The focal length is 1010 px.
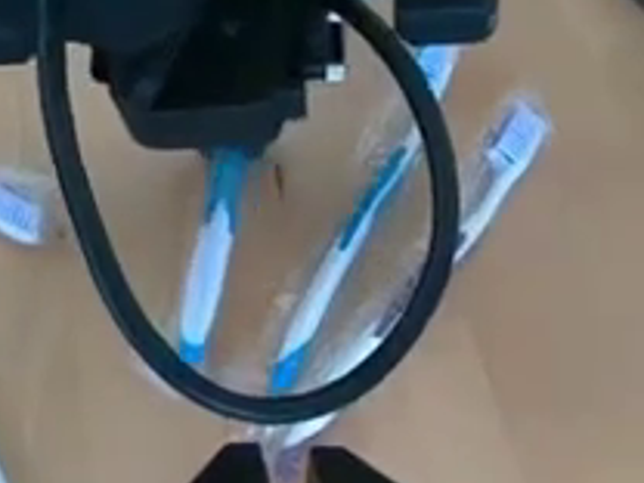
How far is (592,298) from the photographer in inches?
14.98

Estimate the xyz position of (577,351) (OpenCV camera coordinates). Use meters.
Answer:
(0.089, 0.040, 0.367)

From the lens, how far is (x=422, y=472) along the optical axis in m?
0.336

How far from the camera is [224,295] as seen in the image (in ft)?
1.220

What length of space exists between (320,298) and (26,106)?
0.159m

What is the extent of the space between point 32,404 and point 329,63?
15.7 cm

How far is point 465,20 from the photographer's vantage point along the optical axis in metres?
0.327

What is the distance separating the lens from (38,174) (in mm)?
401

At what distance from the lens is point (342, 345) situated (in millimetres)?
360

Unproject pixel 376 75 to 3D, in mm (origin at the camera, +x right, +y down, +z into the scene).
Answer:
(21, -70, 440)

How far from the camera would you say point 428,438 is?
0.343 m

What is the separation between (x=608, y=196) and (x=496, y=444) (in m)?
0.120

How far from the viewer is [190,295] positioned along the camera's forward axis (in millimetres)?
361

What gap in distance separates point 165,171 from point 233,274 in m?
0.057

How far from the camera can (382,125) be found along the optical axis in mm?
425

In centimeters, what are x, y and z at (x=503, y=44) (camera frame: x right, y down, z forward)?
(7.6, -8.4, 45.6)

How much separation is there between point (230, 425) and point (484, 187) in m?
0.141
